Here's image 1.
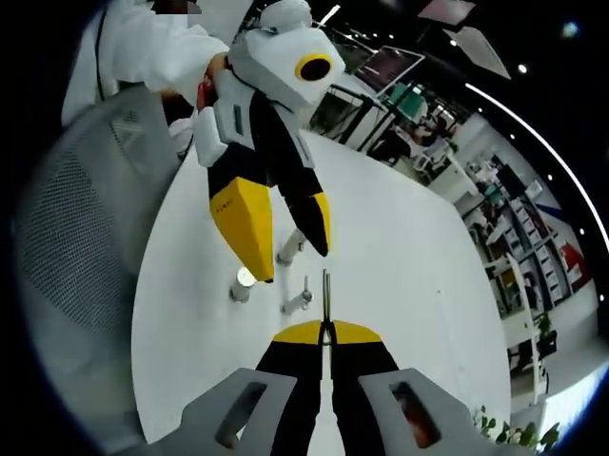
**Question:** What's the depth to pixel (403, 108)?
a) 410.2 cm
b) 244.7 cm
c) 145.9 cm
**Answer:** c)

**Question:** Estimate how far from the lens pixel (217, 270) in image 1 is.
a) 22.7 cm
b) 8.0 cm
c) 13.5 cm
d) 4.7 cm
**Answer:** a)

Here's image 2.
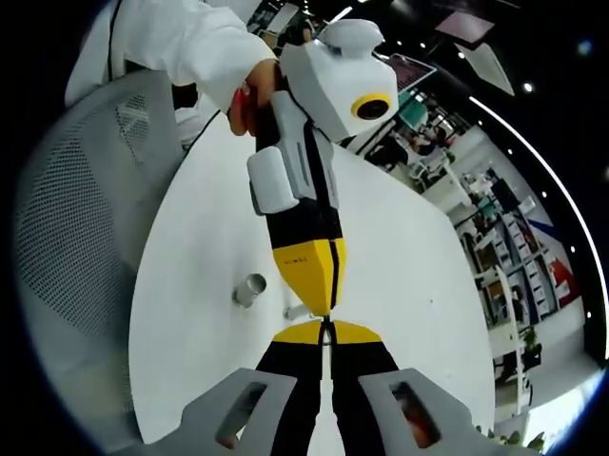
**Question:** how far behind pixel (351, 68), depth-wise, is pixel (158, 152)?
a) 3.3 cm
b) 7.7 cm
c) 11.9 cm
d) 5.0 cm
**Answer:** c)

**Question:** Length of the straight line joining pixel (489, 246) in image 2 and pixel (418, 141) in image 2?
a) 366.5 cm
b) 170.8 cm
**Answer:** a)

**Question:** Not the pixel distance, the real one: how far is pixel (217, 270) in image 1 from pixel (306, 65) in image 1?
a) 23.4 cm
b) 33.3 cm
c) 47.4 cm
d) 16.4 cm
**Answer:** a)

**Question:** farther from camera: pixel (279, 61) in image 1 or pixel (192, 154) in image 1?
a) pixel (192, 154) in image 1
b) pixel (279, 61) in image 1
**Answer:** a)

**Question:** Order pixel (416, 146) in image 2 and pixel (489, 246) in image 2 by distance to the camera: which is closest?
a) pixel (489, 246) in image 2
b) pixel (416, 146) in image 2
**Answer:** b)

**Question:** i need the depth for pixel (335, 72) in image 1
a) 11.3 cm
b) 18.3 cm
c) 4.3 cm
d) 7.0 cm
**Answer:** a)

